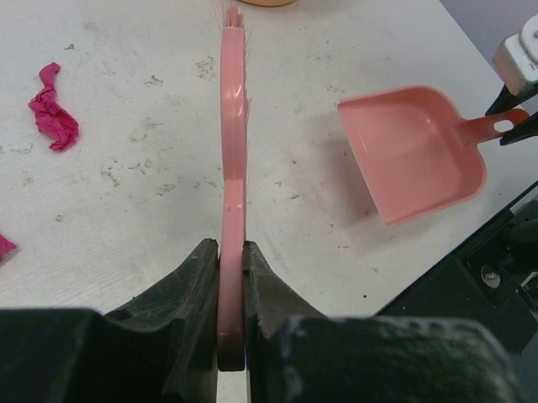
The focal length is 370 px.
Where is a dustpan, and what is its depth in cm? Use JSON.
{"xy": [414, 142], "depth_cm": 40.9}
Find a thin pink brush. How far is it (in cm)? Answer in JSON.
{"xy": [234, 100], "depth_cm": 14.2}
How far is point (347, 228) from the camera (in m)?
0.427
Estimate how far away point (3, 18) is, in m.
0.383
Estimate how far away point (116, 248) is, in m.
0.338
